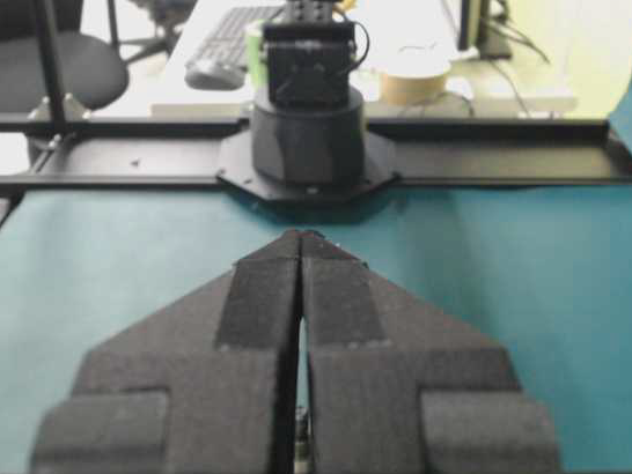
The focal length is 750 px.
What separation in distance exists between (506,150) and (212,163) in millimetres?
325

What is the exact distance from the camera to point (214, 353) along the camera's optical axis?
0.297 feet

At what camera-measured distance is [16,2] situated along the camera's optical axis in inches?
80.67

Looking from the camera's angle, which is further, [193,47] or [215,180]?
[193,47]

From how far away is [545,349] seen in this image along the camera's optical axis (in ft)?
1.773

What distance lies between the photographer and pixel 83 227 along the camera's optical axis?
701mm

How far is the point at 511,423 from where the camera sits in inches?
3.09

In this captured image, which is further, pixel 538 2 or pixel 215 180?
pixel 538 2

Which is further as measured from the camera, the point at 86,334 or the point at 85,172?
the point at 85,172

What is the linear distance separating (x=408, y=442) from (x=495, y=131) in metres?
0.823

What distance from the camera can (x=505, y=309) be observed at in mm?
583

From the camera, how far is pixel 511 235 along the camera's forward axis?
2.232ft

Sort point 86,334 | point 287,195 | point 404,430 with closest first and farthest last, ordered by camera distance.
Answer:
point 404,430
point 86,334
point 287,195

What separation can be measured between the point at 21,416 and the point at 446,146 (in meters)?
0.541

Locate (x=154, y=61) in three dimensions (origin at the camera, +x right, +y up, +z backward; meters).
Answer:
(-0.711, 0.772, -3.302)

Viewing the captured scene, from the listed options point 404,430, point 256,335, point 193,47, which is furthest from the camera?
point 193,47

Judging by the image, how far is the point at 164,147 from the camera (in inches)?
33.74

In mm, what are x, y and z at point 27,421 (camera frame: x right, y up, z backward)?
(-187, -120, -486)

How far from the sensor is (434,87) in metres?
1.025

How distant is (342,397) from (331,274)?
1.58 inches

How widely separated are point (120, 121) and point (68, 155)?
0.246ft

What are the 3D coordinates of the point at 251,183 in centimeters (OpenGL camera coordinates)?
(-6.2, 5.2, -72.2)

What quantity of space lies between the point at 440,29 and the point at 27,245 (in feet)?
2.913
